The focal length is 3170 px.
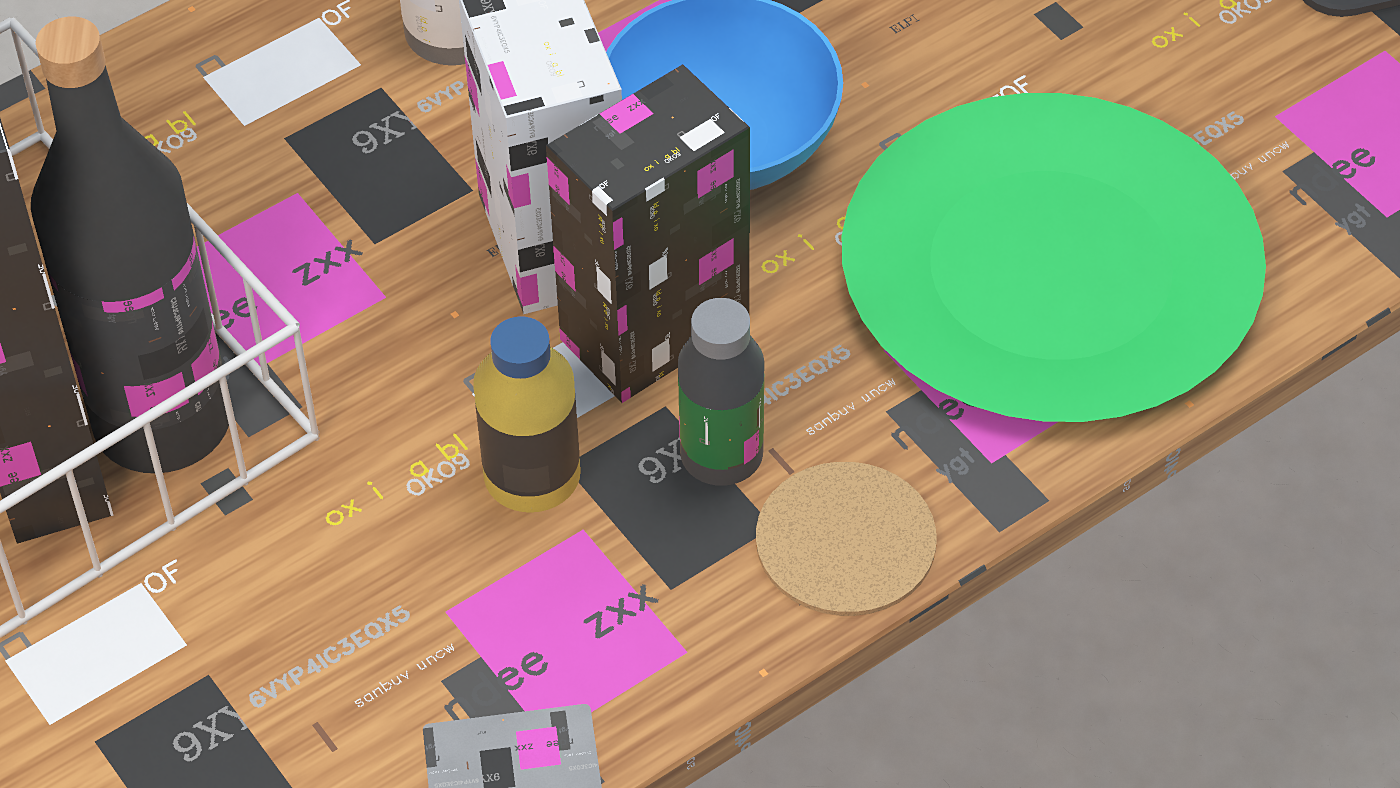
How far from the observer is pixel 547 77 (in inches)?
64.94

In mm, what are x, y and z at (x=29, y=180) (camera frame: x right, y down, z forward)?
(-387, -123, 1830)

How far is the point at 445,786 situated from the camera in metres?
1.590

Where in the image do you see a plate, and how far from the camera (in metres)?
[1053,257], 1.783 metres

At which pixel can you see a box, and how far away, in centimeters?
(648, 226), 162.9 centimeters

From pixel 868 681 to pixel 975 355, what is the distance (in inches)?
35.88

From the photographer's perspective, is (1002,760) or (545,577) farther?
(1002,760)

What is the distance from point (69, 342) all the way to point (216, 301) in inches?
4.60

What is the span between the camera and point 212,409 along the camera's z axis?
1693 mm

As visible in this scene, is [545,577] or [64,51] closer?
[64,51]

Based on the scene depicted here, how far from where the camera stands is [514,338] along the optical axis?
161.0 cm

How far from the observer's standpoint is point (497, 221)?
69.74 inches

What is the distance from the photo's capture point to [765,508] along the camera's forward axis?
5.525 feet

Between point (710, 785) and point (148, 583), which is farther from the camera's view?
point (710, 785)

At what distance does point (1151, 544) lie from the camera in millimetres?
2688

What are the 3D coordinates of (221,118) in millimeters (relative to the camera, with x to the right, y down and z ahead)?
(-281, -162, 1857)

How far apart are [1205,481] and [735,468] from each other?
1.120 meters

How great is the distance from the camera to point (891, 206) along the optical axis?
1.797 metres

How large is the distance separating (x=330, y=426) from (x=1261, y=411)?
1.679 feet
